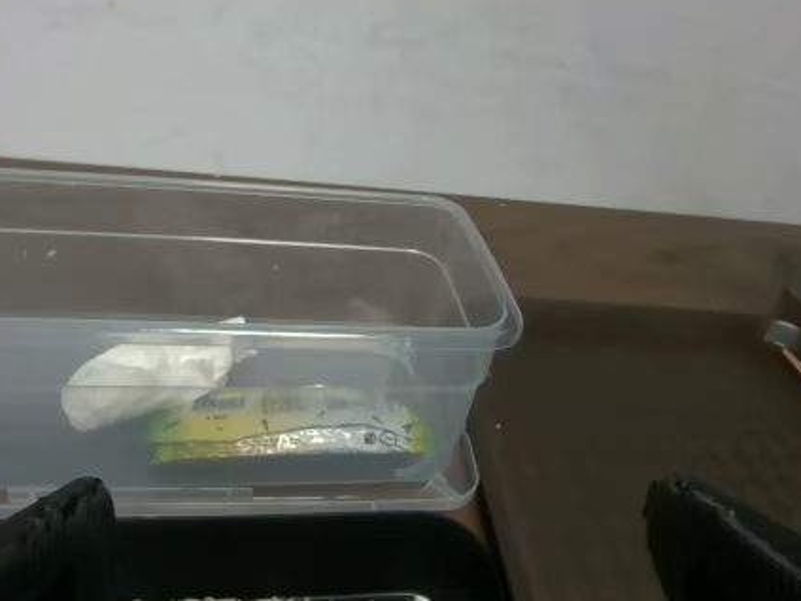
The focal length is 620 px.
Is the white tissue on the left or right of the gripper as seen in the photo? Left.
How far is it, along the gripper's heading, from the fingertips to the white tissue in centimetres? About 13.4 cm.
